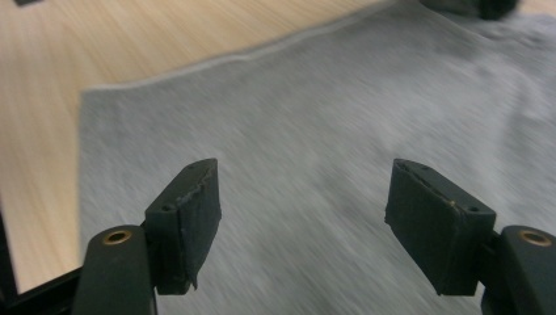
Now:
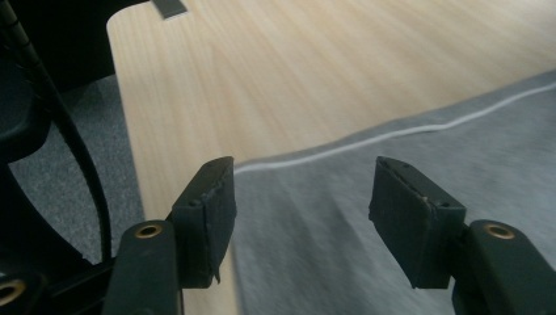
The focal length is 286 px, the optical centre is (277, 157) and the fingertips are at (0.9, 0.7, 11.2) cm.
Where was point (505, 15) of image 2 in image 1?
out of view
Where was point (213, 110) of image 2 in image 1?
[61, 81]
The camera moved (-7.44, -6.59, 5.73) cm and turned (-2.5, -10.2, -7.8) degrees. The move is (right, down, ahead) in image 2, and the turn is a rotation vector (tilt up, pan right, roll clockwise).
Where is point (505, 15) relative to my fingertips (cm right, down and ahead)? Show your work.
Match in image 1: out of view, so can't triangulate
Estimated depth ≈ 21.3 cm
Right of the camera ≈ 17.1 cm
Down from the camera ≈ -10.7 cm
From the fingertips = (right, down, depth) − fingertips = (17.1, -10.7, 21.3) − (0.9, 0.7, 11.2) = (16.2, -11.4, 10.1) cm
Would the fingertips close on that exact spot? no
